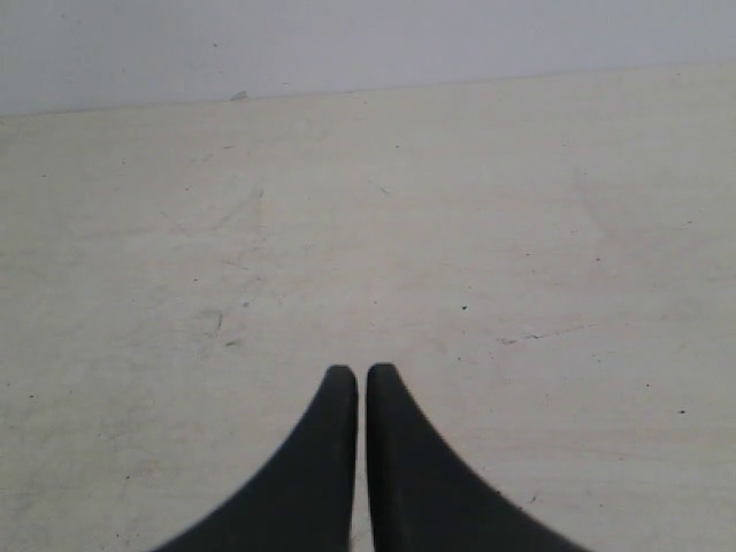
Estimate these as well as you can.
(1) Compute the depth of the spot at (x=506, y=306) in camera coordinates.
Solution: 359 mm
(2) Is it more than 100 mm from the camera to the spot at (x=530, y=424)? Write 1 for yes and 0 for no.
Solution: 1
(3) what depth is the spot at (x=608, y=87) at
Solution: 591 mm
